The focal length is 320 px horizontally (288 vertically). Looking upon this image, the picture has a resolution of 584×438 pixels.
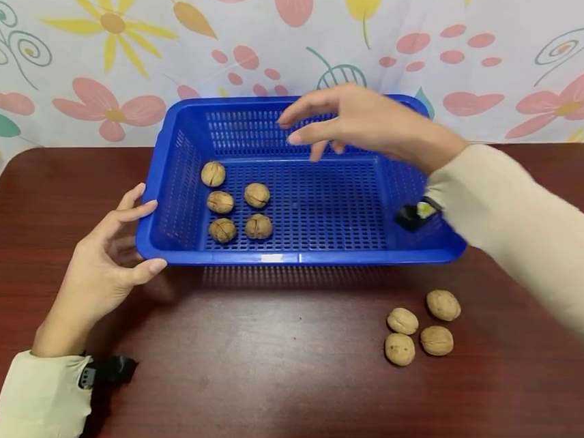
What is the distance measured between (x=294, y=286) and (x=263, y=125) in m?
0.27

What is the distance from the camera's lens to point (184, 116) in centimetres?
44.3

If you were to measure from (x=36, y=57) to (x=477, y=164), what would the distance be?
485 millimetres

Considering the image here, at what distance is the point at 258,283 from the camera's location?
424 millimetres

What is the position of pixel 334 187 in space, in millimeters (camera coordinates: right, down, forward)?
(65, -53, 494)

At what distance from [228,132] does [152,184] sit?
6.43 inches

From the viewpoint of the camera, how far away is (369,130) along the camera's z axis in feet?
0.97

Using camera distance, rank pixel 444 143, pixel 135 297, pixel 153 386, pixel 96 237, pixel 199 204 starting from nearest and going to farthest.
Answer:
pixel 444 143 < pixel 96 237 < pixel 153 386 < pixel 135 297 < pixel 199 204

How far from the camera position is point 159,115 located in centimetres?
47.2

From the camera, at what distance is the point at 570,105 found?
459 mm

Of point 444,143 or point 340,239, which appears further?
point 340,239

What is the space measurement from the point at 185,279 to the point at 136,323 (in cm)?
8.3

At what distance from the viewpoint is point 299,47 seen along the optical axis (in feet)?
1.25

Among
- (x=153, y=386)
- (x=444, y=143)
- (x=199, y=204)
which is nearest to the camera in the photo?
(x=444, y=143)

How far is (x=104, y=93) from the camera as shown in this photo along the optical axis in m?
0.42

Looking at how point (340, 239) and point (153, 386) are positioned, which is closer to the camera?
point (153, 386)

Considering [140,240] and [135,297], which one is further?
[135,297]

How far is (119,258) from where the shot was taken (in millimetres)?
369

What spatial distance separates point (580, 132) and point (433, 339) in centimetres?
43.1

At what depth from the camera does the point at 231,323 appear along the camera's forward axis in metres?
0.40

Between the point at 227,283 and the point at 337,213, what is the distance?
188mm

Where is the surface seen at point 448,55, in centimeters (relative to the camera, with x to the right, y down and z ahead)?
(17.8, -20.8, 38.3)

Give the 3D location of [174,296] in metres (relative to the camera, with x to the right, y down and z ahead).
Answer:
(-0.153, 0.111, 0.412)
